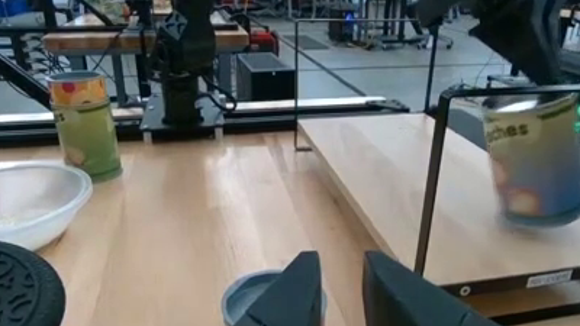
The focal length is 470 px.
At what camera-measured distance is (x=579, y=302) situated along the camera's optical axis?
36.2cm

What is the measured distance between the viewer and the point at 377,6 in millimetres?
4552

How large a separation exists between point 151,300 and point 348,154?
0.281 m

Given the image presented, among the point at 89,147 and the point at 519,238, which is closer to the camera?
the point at 519,238

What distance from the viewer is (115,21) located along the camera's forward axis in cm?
224.2

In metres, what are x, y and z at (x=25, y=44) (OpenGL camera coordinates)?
(-1.275, 0.571, -2.334)

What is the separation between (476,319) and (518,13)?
0.349 m

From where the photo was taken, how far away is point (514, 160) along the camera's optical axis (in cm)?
36.4

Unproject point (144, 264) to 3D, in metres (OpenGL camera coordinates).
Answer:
(-0.130, -0.091, -0.419)

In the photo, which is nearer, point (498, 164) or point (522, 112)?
point (522, 112)

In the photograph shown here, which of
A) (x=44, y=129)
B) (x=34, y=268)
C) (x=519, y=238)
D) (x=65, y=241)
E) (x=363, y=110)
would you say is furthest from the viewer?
(x=363, y=110)

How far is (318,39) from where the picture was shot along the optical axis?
4700 millimetres

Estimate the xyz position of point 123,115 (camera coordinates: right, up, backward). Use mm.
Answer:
(-268, 76, -776)

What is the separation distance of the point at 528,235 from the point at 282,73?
1.949 metres

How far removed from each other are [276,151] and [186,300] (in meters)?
0.348

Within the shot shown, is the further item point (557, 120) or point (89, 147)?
point (89, 147)

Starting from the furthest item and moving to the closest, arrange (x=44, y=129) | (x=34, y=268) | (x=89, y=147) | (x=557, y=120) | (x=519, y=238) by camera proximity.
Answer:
(x=44, y=129) > (x=89, y=147) > (x=519, y=238) > (x=557, y=120) > (x=34, y=268)

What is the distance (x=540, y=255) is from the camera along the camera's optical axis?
34.9cm

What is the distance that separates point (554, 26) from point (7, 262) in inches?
15.90

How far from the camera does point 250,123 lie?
29.99 inches

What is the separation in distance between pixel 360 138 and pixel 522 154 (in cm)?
26.1

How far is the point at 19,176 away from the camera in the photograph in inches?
20.10

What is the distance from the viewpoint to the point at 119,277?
0.400 metres
